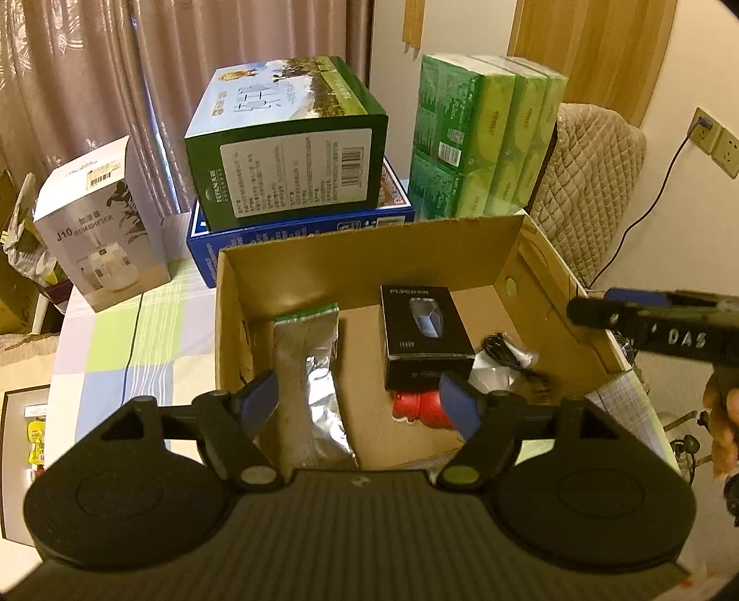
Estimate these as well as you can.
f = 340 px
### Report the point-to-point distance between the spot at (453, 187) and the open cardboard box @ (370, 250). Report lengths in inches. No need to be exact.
6

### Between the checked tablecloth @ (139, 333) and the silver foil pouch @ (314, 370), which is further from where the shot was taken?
checked tablecloth

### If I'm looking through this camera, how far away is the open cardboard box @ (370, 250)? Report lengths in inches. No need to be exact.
14

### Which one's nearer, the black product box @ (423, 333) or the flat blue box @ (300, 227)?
black product box

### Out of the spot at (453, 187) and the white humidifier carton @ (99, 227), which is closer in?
white humidifier carton @ (99, 227)

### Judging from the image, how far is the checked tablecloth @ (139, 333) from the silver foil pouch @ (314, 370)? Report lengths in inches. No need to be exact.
10

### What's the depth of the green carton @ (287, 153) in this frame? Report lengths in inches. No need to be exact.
12

